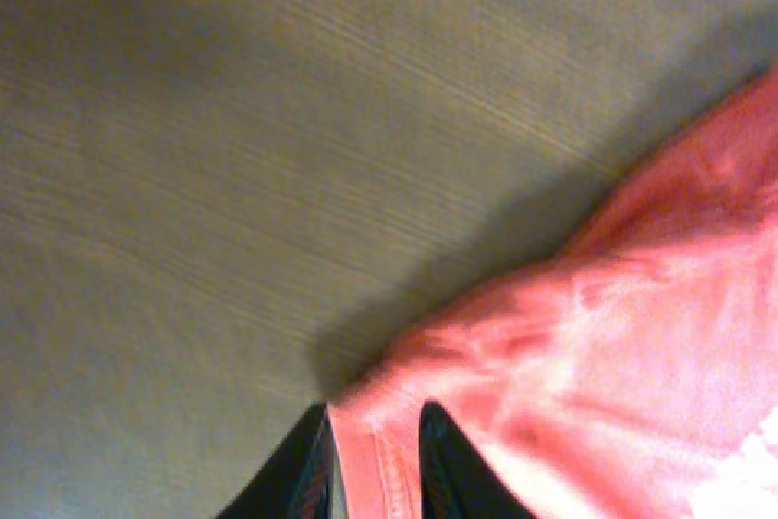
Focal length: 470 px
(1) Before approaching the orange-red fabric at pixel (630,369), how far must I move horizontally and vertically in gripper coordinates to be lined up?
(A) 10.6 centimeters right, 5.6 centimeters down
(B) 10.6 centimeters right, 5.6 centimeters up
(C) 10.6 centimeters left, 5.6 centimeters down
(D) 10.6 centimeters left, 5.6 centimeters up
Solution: A
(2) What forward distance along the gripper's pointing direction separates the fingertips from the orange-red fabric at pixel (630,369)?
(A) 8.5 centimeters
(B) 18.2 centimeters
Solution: A
